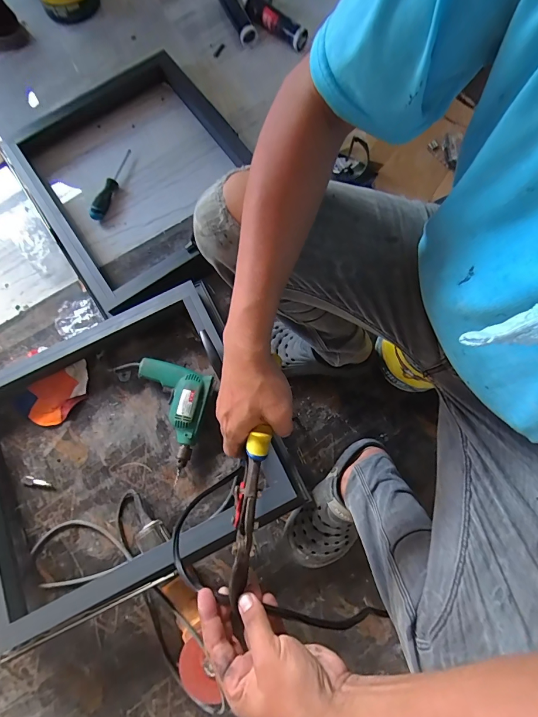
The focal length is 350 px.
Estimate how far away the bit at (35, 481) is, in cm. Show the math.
Edge pixels: (21, 479), (52, 486)
True size across the line of sight ≈ 6.5 cm
Size in the image = √((52 - 21)² + (486 - 479)²) = 32 px
Depth = focal length × true size / size in the image = 350 × 6.5 / 32 = 71.1 cm
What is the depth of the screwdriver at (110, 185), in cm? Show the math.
Edge pixels: (129, 149), (95, 220)
True size across the line of sight ≈ 19.7 cm
Size in the image = √((129 - 95)² + (220 - 149)²) = 79 px
Depth = focal length × true size / size in the image = 350 × 19.7 / 79 = 87.3 cm
